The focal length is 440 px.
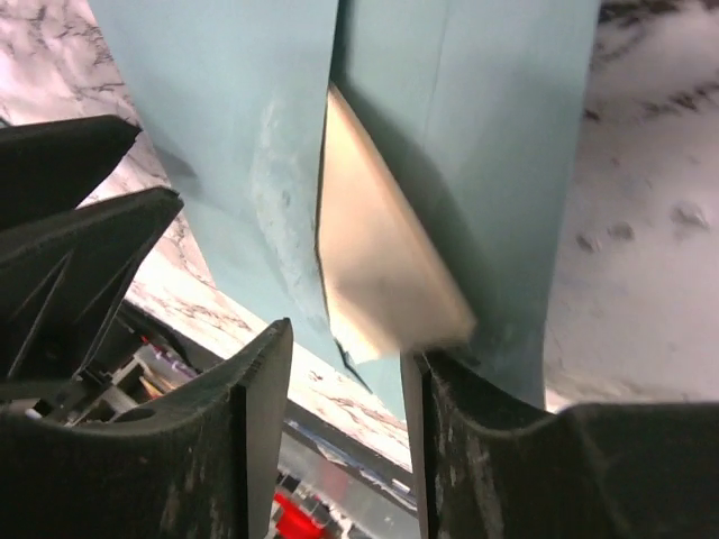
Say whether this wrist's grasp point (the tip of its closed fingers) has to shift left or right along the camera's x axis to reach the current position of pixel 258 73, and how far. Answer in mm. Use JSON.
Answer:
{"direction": "left", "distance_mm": 20}

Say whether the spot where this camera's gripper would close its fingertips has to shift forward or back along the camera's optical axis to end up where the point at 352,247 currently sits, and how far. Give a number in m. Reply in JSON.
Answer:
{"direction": "back", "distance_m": 0.023}

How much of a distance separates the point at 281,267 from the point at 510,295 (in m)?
0.09

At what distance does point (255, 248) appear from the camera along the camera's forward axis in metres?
0.18

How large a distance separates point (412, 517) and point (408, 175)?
1.379 ft

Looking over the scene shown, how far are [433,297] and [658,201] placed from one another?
0.175 ft

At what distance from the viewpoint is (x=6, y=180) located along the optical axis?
0.507 ft

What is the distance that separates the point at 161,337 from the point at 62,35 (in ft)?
1.30

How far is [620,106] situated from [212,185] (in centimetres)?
13.6

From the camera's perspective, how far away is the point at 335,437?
0.38 meters

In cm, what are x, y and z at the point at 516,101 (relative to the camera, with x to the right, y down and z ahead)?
(2.7, -3.0, 7.8)

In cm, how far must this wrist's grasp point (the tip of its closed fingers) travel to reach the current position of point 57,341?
10.8

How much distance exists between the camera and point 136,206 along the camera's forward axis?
146 mm

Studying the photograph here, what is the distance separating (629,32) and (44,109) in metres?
0.26

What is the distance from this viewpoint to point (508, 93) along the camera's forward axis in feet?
0.26

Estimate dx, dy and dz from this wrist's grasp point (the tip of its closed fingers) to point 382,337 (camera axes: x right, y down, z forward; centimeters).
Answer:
(1.2, 0.1, -0.7)

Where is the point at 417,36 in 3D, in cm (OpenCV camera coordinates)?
(1.0, -4.4, 8.1)

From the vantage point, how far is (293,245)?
149mm

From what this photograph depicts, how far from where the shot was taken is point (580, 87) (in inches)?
2.77

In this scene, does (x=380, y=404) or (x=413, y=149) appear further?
(x=380, y=404)

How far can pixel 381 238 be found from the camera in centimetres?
11.5

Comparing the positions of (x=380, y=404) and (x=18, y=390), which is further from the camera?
(x=380, y=404)

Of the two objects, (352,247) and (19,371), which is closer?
(352,247)

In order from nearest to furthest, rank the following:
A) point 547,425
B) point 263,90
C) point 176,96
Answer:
point 547,425, point 263,90, point 176,96

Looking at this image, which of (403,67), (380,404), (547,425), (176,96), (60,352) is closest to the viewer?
(547,425)

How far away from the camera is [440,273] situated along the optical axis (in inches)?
4.34

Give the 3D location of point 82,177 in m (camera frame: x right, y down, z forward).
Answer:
(-0.111, -0.038, 0.173)
